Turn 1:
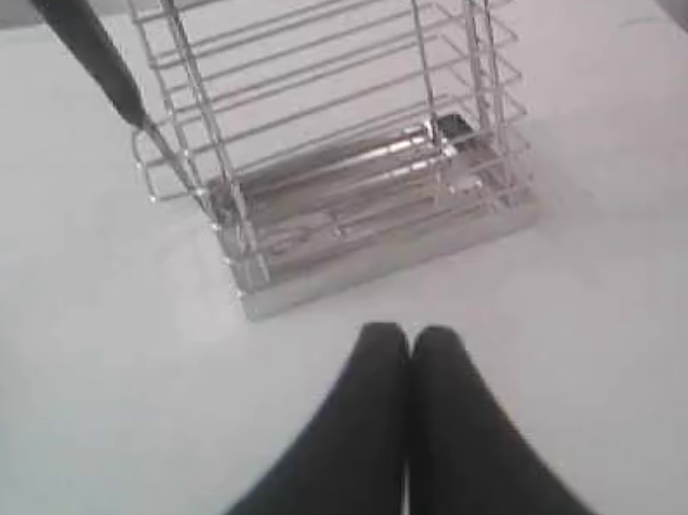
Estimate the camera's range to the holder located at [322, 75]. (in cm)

The holder located at [322, 75] has a depth from the camera of 56.3 centimetres.

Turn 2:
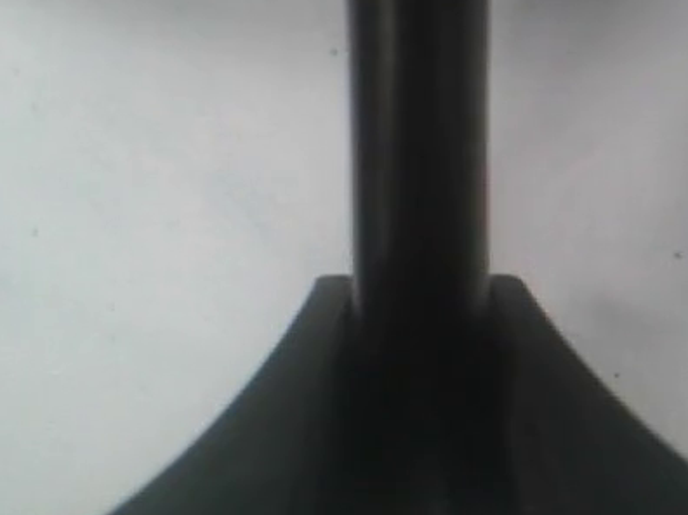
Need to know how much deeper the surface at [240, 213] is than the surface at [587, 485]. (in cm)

The surface at [240, 213] sits deeper in the scene than the surface at [587, 485], by 5.9 centimetres.

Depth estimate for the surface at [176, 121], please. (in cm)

The distance between the camera and the surface at [176, 121] comes out to 12.6 centimetres.

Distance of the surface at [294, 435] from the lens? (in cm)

The estimated depth of the surface at [294, 435] from the camera is 8.5 centimetres.

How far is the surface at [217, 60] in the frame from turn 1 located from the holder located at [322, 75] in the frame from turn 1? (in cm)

The 3D distance between the surface at [217, 60] in the frame from turn 1 and the holder located at [322, 75] in the frame from turn 1 comes to 10.9 centimetres.

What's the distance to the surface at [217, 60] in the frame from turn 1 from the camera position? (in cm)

The photo places the surface at [217, 60] in the frame from turn 1 at a depth of 63.4 centimetres.

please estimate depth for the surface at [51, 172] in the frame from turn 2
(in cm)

Relative to the camera, the surface at [51, 172] in the frame from turn 2 sits at a depth of 13.4 centimetres.

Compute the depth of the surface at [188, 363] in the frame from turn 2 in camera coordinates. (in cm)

The depth of the surface at [188, 363] in the frame from turn 2 is 15.0 centimetres.

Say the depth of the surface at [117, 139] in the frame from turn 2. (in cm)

From where the picture was taken, the surface at [117, 139] in the frame from turn 2 is about 12.9 centimetres away.

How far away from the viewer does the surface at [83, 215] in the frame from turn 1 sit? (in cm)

The scene depth at the surface at [83, 215] in the frame from turn 1 is 49.5 centimetres.

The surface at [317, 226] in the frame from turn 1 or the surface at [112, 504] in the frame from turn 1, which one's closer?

Between the surface at [112, 504] in the frame from turn 1 and the surface at [317, 226] in the frame from turn 1, the one closer to the camera is the surface at [112, 504] in the frame from turn 1.

